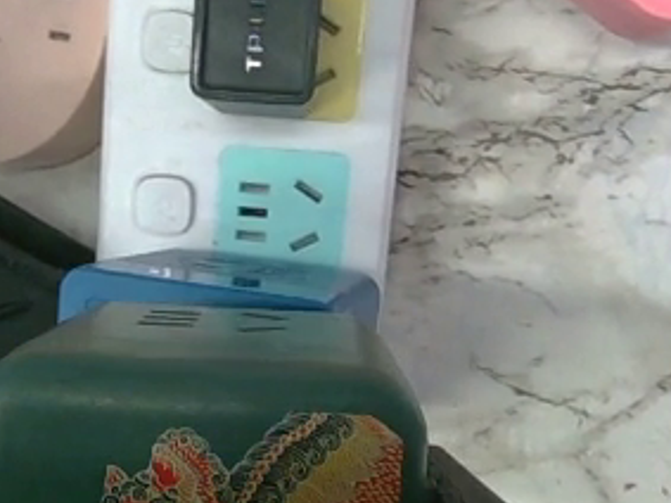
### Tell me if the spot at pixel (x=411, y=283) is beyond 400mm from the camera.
Nope

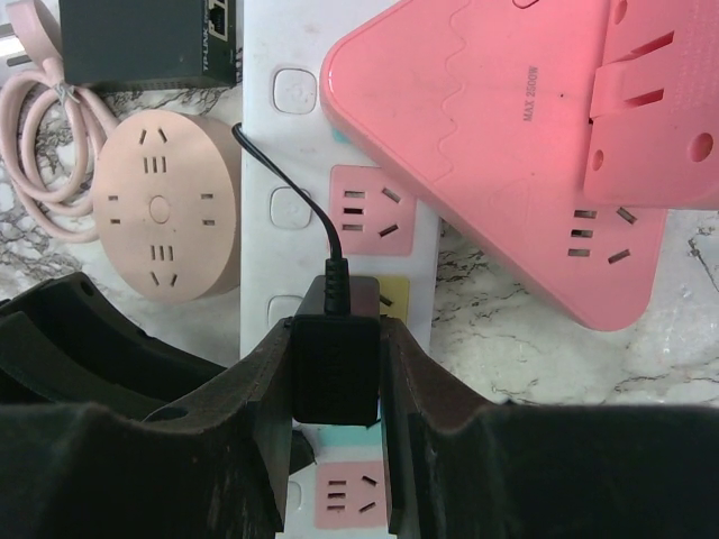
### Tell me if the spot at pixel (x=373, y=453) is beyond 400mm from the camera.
Nope

